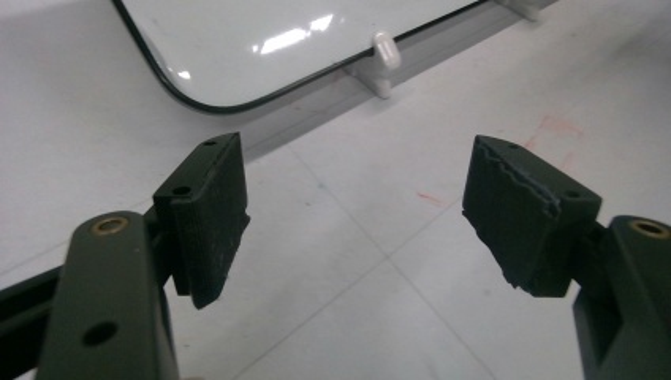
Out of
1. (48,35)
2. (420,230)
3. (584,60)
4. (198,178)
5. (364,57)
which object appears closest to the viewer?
(198,178)

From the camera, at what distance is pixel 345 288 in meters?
0.152

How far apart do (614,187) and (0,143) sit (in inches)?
13.32

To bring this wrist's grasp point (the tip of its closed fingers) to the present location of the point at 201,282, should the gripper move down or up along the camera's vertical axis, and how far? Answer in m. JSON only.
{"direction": "down", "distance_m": 0.026}

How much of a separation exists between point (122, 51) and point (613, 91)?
0.341m

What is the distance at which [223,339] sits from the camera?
0.137 meters

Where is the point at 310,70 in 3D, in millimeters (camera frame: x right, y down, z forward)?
(-13, -63, 180)

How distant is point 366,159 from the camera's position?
0.192m

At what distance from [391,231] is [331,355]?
2.49 inches

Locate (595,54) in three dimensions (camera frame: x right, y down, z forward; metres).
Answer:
(0.203, -0.106, 0.265)

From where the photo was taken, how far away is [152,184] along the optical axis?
0.567 ft

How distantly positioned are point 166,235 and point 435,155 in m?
0.157

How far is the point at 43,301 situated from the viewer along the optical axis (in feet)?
0.217

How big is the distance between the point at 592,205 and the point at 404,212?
0.104 m

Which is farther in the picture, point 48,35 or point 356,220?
point 48,35

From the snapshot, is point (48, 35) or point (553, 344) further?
point (48, 35)

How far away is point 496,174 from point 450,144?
11.4 cm

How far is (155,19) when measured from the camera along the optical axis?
14.6 cm

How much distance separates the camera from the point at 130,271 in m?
0.062

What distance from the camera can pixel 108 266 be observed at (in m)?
0.063

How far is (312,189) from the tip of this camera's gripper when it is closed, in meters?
0.073

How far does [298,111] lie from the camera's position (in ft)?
0.684

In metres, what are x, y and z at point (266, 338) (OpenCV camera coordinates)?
(-0.028, 0.060, 0.138)

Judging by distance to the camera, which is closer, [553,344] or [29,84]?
[553,344]

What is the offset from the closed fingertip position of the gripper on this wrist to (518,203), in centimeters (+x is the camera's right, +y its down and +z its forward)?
(4.1, 0.8, -2.2)

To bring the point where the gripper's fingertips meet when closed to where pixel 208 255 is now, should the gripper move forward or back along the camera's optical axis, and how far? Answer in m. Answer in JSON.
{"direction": "back", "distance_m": 0.029}

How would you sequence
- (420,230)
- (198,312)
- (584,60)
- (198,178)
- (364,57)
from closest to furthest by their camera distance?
1. (198,178)
2. (198,312)
3. (420,230)
4. (364,57)
5. (584,60)
